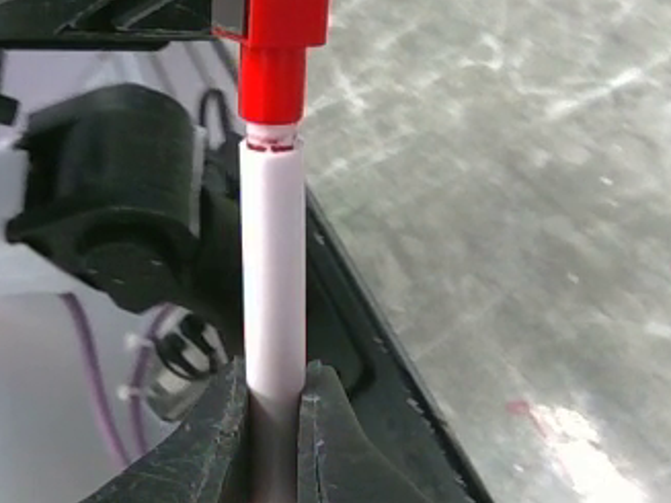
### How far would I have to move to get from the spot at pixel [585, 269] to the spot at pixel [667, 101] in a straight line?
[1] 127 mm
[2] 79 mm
[2]

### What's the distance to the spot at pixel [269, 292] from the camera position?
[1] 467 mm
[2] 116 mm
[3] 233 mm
[2]

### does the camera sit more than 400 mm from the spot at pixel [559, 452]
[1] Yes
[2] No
[2]

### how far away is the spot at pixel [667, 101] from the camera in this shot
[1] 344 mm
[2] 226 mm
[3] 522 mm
[1]

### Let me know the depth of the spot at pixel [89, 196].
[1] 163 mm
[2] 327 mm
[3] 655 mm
[2]

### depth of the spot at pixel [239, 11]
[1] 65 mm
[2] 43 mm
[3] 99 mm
[3]

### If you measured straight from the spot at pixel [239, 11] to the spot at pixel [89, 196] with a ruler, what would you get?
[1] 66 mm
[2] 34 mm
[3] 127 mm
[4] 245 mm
[4]

